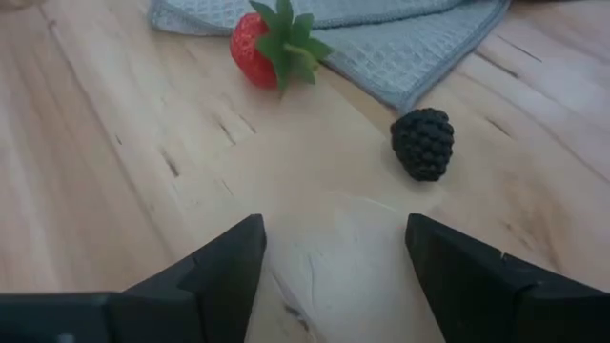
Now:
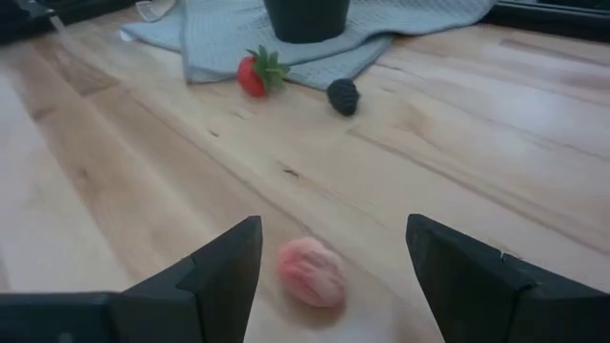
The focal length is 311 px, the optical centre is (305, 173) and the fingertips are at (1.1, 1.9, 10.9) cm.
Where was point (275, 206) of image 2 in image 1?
out of view
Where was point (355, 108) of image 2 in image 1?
[440, 174]
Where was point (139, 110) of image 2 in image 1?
[60, 71]
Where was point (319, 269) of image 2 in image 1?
out of view
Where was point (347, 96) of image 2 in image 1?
[431, 152]
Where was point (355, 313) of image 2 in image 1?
out of view
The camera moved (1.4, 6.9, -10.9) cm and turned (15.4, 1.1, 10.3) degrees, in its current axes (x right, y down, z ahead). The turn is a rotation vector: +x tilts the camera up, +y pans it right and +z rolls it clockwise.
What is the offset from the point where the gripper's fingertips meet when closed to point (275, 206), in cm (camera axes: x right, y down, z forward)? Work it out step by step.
In image 1: out of view, so can't triangulate
Depth by eye ≈ 17.4 cm
Right of the camera = (x - centre x) × depth / focal length = (275 - 305) × 17.4 / 311 = -1.7 cm
Down from the camera = (y - centre y) × depth / focal length = (206 - 173) × 17.4 / 311 = 1.8 cm
From the fingertips = (right, down, depth) - fingertips = (-1.7, 1.8, 17.4) - (1.1, 1.9, 10.9) = (-2.8, -0.1, 6.5) cm
Between the fingers? no
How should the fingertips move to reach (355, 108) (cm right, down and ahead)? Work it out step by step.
In image 1: (440, 174)
Lens distortion: small
Without the rotation = (440, 174) rotated by (-15.4, -1.1, -10.3) degrees = (442, 234)
Shift in y = 234 - 108 = 126 px
Pixels from centre = 234 - 173 = 61 px
Depth = (focal length × move down - pixels from centre × move ahead) / shift = (311 × 6.9 - 61 × (-10.9)) / 126 = (2145.9 - (-664.9)) / 126 = 2810.8 / 126 = 22.3 cm
Right of the camera = (x - centre x) × depth / focal length = (355 - 305) × 22.3 / 311 = 3.6 cm
Down from the camera = (y - centre y) × depth / focal length = (108 - 173) × 22.3 / 311 = -4.7 cm
From the fingertips = (right, down, depth) - fingertips = (3.6, -4.7, 22.3) - (1.1, 1.9, 10.9) = (2.5, -6.6, 11.4) cm
Between the fingers? no
